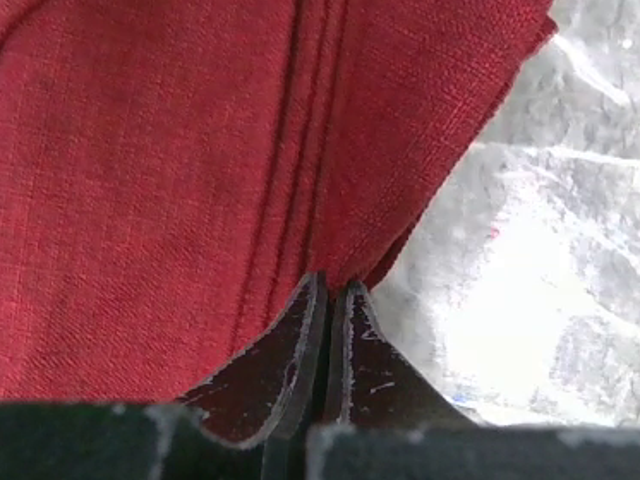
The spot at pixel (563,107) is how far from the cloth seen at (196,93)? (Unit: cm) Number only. 10.1
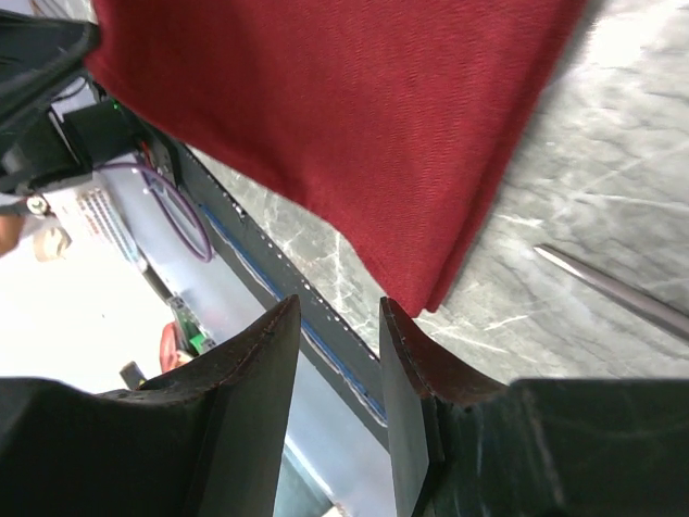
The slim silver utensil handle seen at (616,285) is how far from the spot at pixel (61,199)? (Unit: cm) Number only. 91.3
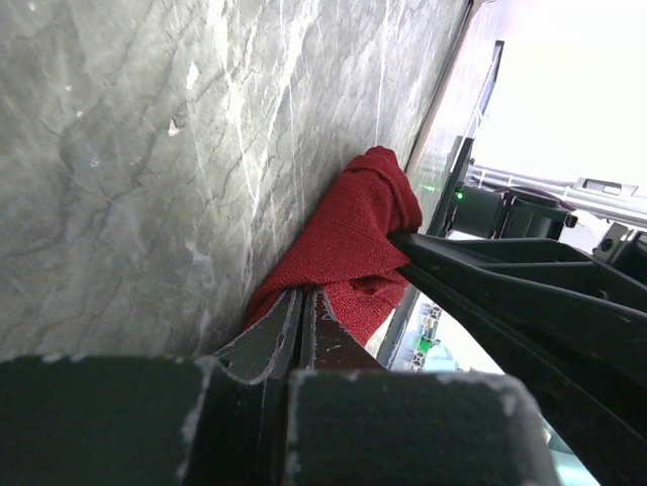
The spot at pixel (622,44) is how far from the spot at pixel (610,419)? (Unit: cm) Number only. 63.5
